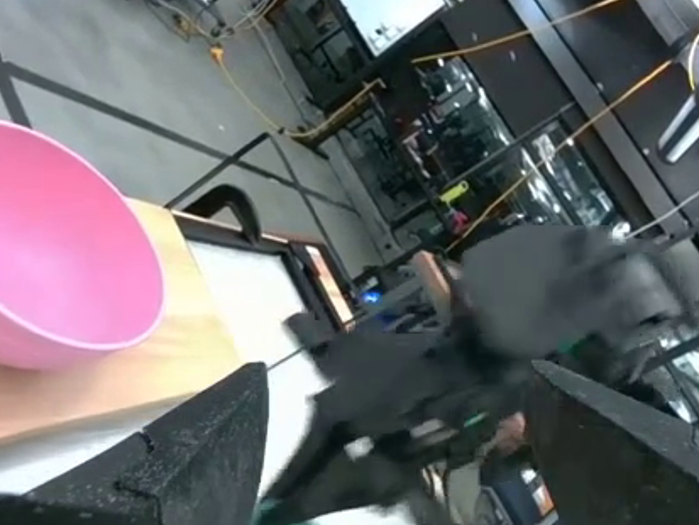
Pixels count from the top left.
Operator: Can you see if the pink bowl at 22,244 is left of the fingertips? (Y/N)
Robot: Y
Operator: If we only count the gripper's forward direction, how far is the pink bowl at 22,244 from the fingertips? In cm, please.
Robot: approx. 23.0 centimeters
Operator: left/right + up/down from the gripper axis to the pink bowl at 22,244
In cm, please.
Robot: left: 21.3 centimeters, then down: 3.3 centimeters
